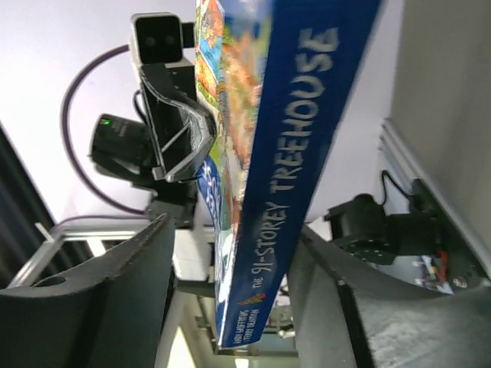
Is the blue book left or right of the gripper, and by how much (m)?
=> 0.013 m right
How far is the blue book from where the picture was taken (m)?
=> Approximately 0.067 m
